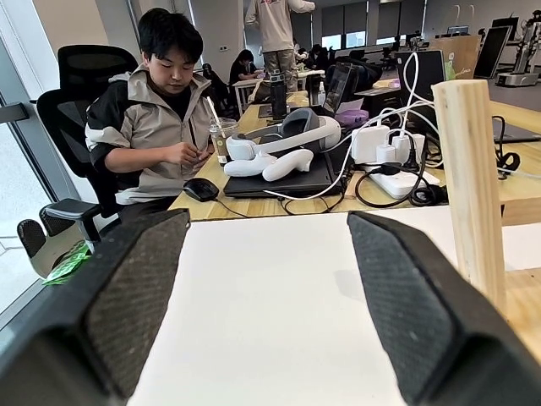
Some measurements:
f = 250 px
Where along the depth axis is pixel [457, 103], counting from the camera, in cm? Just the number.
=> 18.8
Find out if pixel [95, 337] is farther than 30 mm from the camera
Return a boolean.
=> True
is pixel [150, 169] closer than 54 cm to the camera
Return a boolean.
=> False
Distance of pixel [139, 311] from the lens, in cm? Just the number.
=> 6.7
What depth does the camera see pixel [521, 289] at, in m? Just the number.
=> 0.260
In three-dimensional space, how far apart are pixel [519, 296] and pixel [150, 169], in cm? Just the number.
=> 100.6
